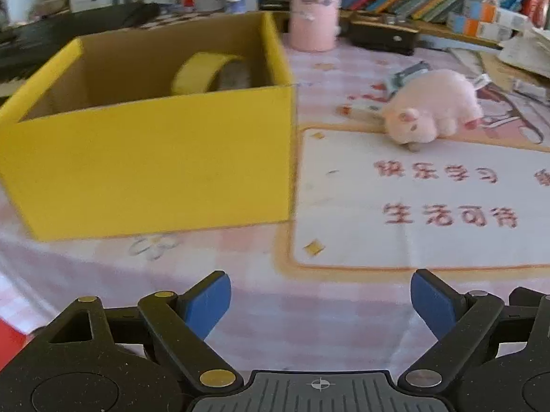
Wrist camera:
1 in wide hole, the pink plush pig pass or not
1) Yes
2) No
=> 2)
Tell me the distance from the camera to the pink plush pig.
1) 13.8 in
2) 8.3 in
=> 1)
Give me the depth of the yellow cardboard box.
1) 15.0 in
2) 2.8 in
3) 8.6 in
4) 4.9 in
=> 3)
